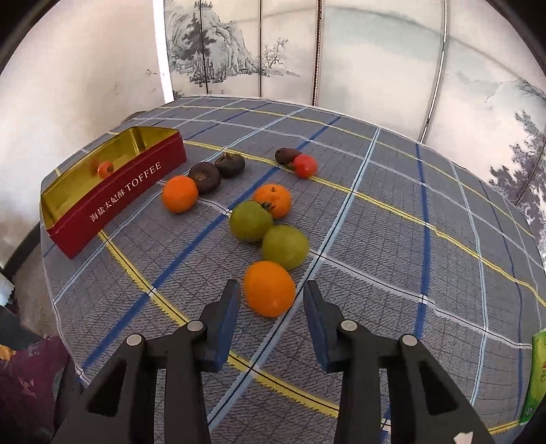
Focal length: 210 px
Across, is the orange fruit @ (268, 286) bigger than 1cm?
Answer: Yes
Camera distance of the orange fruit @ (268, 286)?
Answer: Approximately 12.8cm.
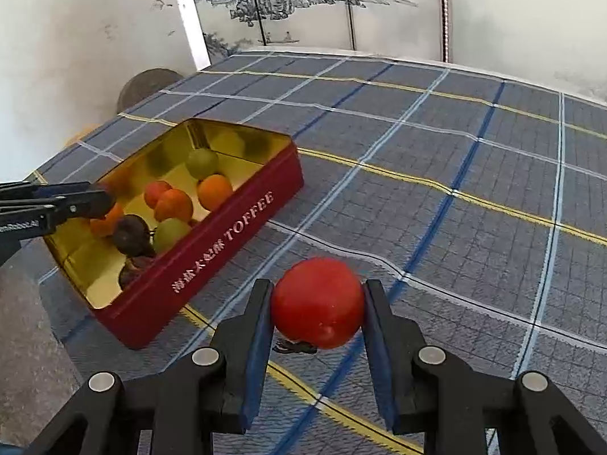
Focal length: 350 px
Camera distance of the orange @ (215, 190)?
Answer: Approximately 31.9cm.
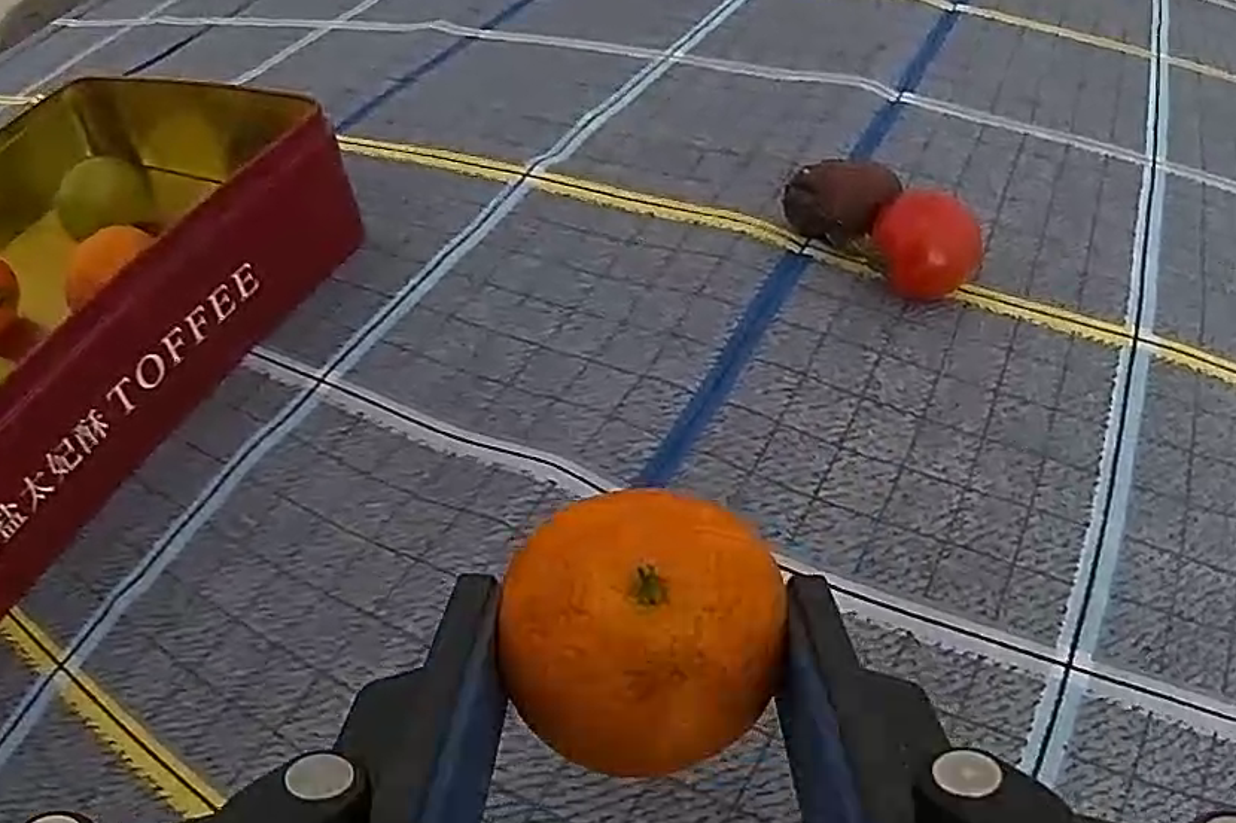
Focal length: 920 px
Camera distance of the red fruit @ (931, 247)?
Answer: Approximately 23.7cm.
